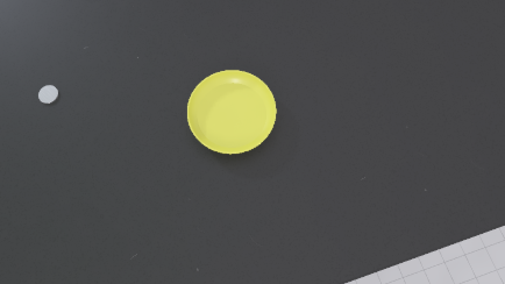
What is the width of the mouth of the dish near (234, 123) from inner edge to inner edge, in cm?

7.8 centimeters.

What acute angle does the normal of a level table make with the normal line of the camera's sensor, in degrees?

17°.

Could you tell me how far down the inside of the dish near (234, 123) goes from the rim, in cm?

1.0 centimeters.

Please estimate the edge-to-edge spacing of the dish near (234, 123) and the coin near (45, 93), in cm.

12.7 centimeters.

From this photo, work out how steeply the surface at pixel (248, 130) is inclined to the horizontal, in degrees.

0°.

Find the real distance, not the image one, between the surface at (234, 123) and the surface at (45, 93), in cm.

18.2 centimeters.

